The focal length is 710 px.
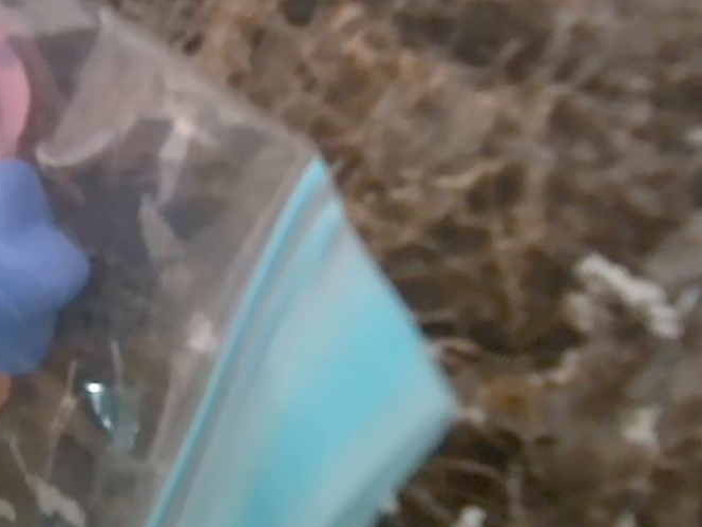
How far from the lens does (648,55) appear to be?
6.6cm

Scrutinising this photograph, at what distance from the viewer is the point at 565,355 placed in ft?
0.23

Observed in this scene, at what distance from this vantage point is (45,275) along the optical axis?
77 millimetres

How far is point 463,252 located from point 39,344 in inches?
1.90

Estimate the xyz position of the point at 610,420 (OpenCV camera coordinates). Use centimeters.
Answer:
(2.1, 1.3, 7.1)

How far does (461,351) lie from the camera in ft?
0.24

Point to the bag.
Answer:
[159, 301]

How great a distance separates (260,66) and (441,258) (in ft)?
0.08

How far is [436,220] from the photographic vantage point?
2.83 inches

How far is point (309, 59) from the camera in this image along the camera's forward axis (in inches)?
2.84

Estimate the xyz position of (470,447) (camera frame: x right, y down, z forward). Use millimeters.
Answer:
(10, 17, 75)

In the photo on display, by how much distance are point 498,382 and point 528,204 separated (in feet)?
0.05

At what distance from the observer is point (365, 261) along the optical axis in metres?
0.07

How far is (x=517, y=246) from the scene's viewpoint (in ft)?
0.23
